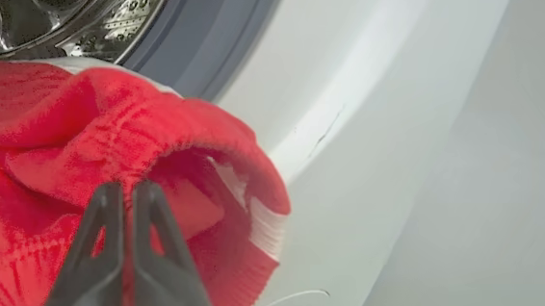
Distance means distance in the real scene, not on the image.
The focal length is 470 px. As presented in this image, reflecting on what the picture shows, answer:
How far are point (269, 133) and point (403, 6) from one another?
10.1cm

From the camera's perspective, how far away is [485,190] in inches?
30.02

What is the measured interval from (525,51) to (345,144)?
2.863 feet

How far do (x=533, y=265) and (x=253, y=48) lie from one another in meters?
0.55

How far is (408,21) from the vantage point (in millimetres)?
282

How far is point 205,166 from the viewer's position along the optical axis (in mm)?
132

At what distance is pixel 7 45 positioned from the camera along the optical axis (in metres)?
0.56

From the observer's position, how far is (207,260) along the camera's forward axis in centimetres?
14.6

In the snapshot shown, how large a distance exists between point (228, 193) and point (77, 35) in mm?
508

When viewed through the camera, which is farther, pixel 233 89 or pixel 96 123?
pixel 233 89

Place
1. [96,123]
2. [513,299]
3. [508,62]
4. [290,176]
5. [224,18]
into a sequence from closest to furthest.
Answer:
1. [96,123]
2. [224,18]
3. [290,176]
4. [513,299]
5. [508,62]

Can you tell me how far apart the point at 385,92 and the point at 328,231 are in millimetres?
127

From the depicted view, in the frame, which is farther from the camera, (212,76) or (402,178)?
(402,178)

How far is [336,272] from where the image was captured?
0.45 m

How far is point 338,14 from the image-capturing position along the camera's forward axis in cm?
27.8

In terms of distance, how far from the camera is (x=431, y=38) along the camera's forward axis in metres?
0.30

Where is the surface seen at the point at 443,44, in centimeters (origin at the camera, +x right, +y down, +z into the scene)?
(9.4, -6.2, 30.6)

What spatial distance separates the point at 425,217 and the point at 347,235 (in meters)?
0.34

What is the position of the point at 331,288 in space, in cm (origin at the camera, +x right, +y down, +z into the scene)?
(5.2, 12.6, 46.5)

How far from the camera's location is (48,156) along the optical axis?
11.3 centimetres

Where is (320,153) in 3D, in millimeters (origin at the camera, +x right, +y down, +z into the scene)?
(28, 1, 314)

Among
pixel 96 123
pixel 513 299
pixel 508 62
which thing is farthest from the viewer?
pixel 508 62

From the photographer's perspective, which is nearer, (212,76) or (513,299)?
(212,76)
